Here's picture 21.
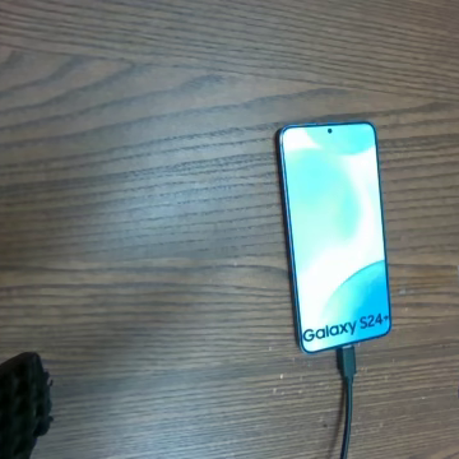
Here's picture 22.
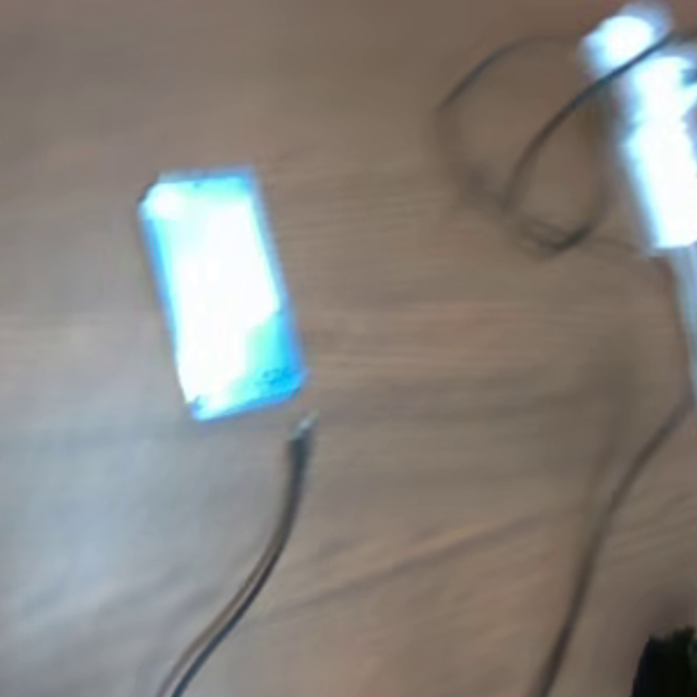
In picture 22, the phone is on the left.
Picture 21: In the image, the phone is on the right.
